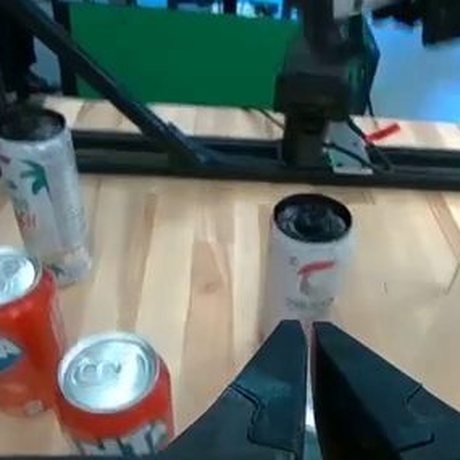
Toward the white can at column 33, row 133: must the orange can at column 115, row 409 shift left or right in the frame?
left

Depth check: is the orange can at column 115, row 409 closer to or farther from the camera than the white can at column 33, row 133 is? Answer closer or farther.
closer

